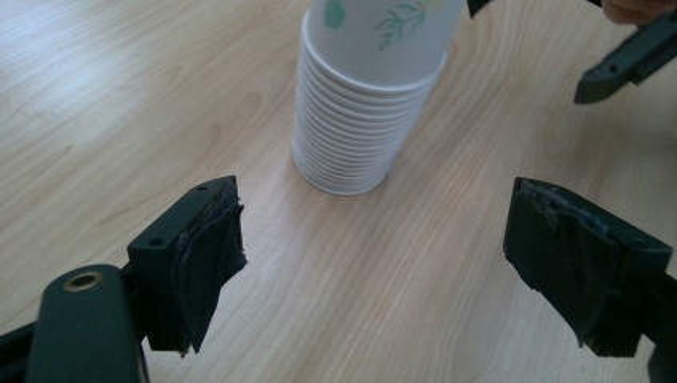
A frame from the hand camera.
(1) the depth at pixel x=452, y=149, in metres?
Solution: 0.274 m
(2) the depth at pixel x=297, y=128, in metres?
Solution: 0.213 m
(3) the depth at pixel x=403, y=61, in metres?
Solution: 0.144 m
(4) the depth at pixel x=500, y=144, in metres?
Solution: 0.284 m
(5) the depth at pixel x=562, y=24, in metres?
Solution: 0.384 m
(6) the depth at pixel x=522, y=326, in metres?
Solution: 0.215 m
